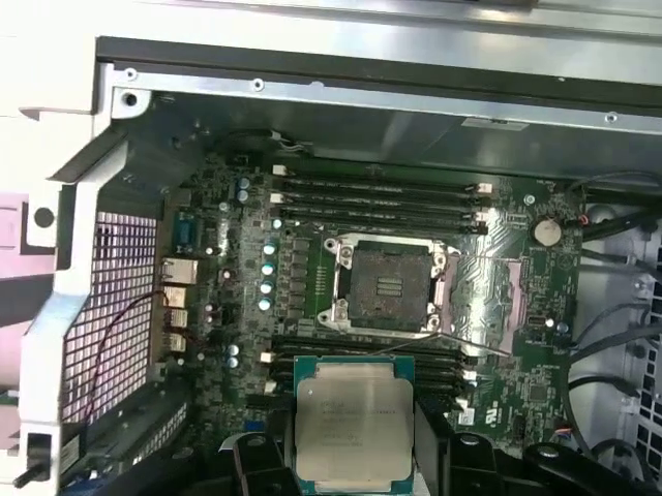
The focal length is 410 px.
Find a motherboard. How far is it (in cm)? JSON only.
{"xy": [302, 255], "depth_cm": 30.5}
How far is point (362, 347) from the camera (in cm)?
31.1
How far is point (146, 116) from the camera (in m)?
0.17
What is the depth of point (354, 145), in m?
0.27
